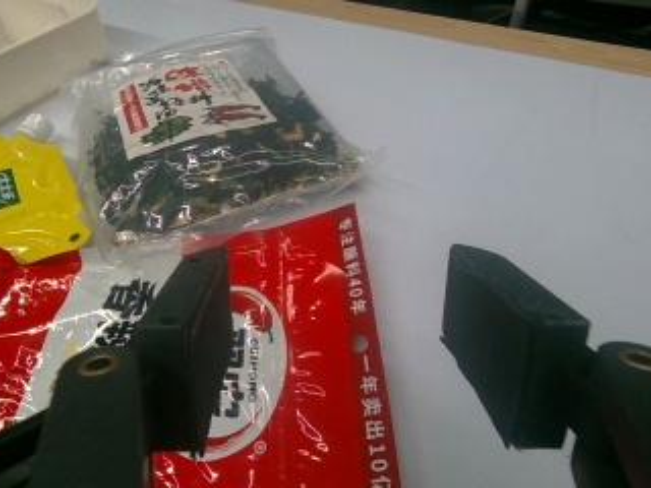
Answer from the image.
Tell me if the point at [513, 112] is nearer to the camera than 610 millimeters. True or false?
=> True.
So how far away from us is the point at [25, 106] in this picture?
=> 366 millimeters.
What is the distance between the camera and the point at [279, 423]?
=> 181 millimeters.
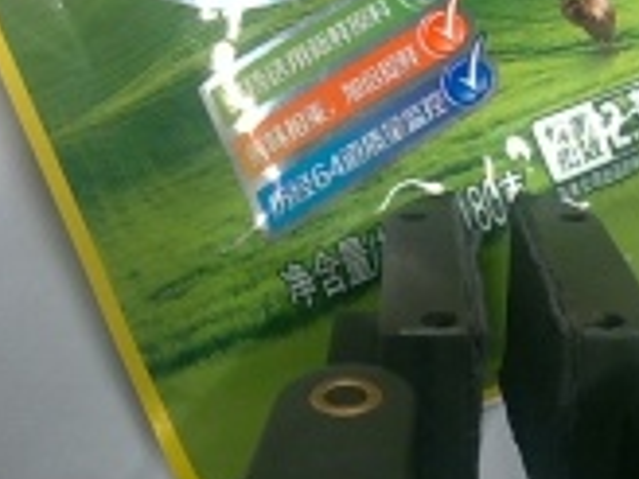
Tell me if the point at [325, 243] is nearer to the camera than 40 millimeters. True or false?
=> False.
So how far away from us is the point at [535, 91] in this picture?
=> 105 millimeters.
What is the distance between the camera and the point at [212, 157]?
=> 103 millimeters.
